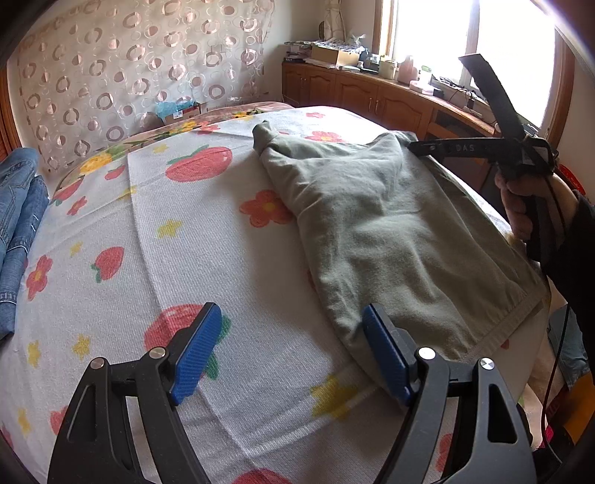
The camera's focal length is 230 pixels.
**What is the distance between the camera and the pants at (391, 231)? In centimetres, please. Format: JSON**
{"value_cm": 15.4}

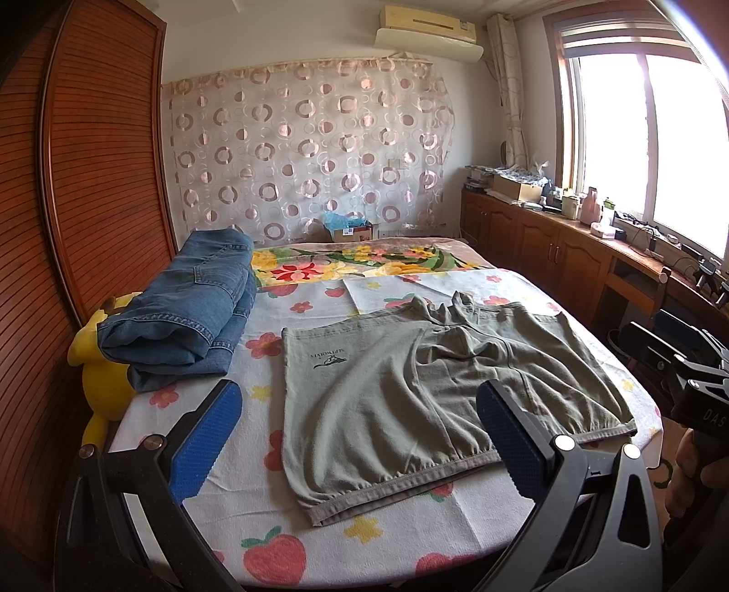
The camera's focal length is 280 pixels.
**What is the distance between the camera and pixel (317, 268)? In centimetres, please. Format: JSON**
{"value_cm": 119.3}

